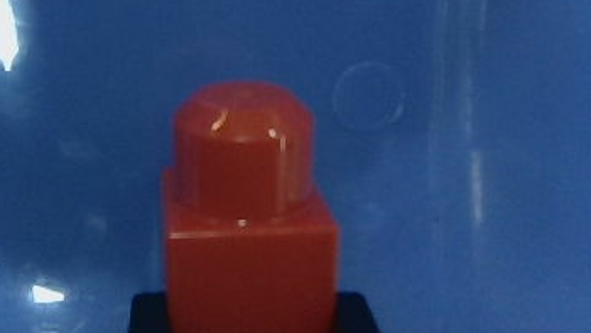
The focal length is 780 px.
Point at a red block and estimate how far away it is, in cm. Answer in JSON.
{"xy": [252, 234], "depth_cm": 13.9}
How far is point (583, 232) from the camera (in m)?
0.188
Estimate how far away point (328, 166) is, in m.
0.175
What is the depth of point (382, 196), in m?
0.178
